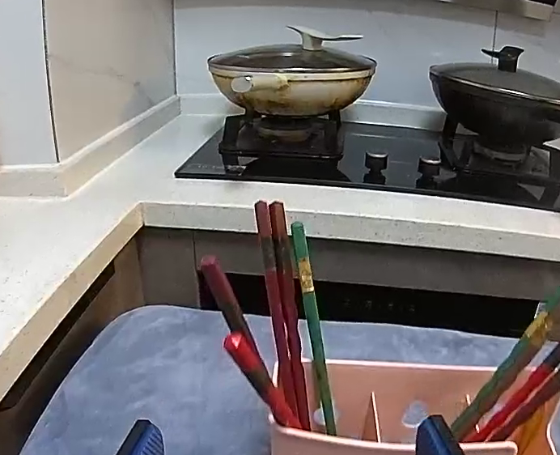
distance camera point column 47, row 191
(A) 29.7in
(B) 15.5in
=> A
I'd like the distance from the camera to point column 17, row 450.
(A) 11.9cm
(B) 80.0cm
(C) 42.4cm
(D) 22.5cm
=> C
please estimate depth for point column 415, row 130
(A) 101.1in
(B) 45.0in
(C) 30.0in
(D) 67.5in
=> B
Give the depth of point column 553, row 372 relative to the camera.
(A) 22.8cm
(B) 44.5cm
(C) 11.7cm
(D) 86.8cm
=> A
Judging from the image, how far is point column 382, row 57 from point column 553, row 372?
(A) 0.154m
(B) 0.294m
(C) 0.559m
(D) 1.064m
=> D
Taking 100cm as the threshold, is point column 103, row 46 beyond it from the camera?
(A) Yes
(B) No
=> B
